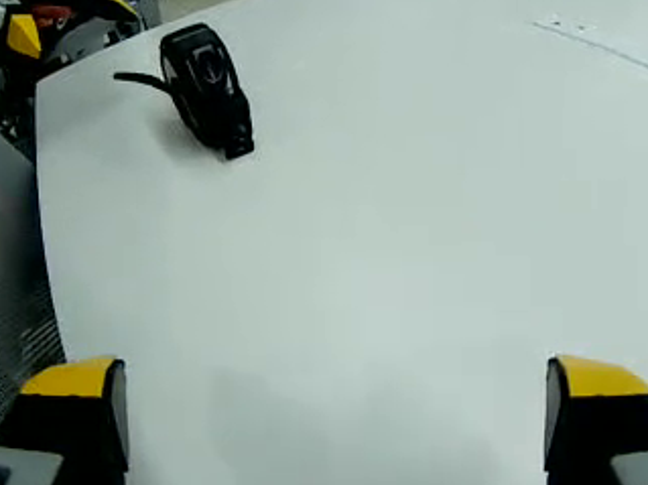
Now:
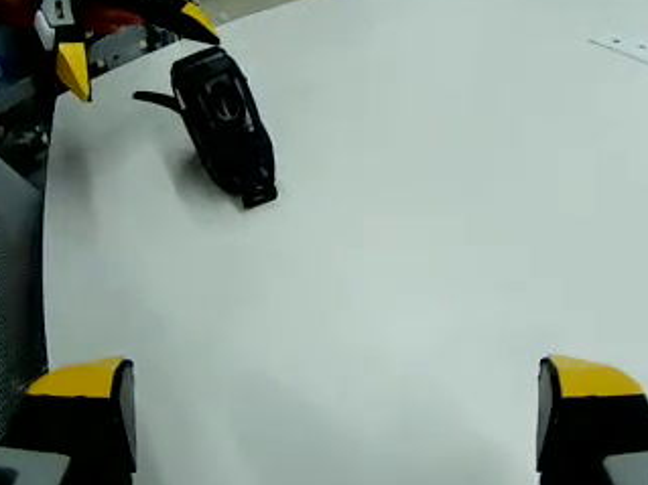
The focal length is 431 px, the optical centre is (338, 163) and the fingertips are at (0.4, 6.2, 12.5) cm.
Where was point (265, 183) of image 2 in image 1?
[244, 137]
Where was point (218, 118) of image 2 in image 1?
[205, 81]
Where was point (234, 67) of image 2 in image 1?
[217, 39]
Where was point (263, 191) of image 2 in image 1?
[243, 143]
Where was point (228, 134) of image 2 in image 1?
[212, 97]
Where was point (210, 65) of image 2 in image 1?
[196, 38]
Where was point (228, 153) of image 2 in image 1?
[213, 112]
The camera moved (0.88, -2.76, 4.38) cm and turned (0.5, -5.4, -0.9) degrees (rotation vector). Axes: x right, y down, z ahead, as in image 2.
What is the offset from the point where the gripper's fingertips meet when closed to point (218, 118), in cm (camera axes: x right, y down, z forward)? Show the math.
In image 1: (205, 81)
Lens distortion: small
Corrected for the turn = (205, 81) rotated by (-0.5, 5.4, 0.9) degrees = (250, 85)
Shift in y = 85 − 118 = -33 px
Pixels from centre = 85 − 163 = -78 px
Depth = (focal length × move down − pixels from centre × move ahead) / shift = (431 × (-2.76) − (-78) × 4.38) / (-33) = (-1189.56 − (-341.64)) / (-33) = -847.92 / (-33) = 25.7 cm
Right of the camera ≈ -7.4 cm
Down from the camera ≈ -2.8 cm
Offset = (right, down, depth) − fingertips = (-7.4, -2.8, 25.7) − (0.4, 6.2, 12.5) = (-7.8, -9.0, 13.2) cm
Is that point where the fingertips would close? no
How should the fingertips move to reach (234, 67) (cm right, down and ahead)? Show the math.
In image 1: (217, 39)
Lens distortion: too large to triangulate
Depth by eye ≈ 26.9 cm
Right of the camera ≈ -6.7 cm
Down from the camera ≈ -6.2 cm
Offset = (right, down, depth) − fingertips = (-6.7, -6.2, 26.9) − (0.4, 6.2, 12.5) = (-7.1, -12.4, 14.4) cm
Is that point where the fingertips would close? no
